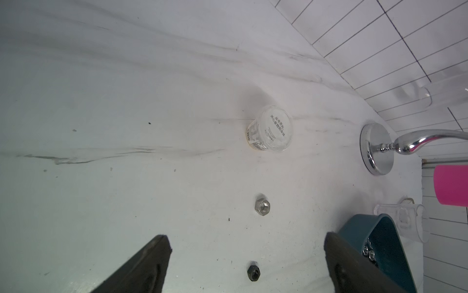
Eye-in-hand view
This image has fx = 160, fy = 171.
hmm, the silver nut at (262, 204)... left of my hand or right? right
